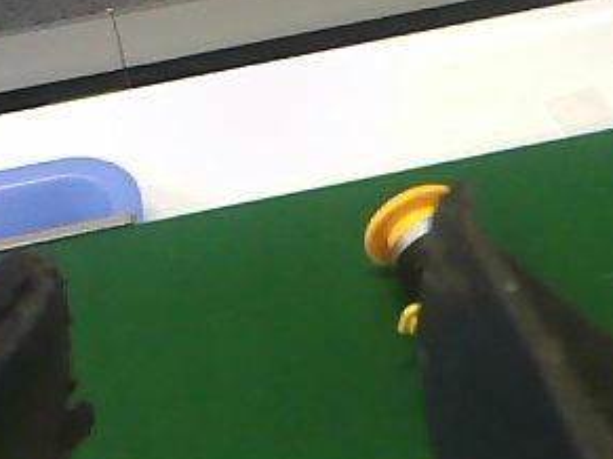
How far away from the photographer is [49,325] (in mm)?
107

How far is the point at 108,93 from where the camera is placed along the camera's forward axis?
0.57 metres

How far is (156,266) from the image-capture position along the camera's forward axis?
386 millimetres

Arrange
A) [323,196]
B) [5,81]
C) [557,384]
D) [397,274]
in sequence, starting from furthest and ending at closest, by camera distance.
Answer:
[5,81] → [323,196] → [397,274] → [557,384]

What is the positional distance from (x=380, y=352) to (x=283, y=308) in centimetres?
3.8

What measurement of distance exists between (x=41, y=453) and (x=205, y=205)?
0.40 meters

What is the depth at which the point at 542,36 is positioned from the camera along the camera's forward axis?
576 millimetres

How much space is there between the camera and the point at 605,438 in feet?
0.25

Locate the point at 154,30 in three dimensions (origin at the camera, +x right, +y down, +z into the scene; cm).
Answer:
(-8.1, -10.6, 54.5)

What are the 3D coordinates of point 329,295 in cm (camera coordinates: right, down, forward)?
(0.8, 2.3, 37.3)

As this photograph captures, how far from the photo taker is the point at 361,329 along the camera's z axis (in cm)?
36.3

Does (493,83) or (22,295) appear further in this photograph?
(493,83)

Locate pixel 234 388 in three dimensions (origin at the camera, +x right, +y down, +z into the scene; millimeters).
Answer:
(-24, 51, 350)

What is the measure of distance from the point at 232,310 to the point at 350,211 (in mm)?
62

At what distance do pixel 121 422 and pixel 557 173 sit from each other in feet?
0.60

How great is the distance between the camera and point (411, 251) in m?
0.37

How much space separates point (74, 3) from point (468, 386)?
0.46 meters

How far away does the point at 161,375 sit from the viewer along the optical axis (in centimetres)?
35.5

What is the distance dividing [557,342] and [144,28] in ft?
1.57

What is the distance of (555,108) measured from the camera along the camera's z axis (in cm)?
53.5

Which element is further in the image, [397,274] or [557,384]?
[397,274]

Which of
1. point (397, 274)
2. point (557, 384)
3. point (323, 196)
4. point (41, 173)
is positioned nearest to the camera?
point (557, 384)
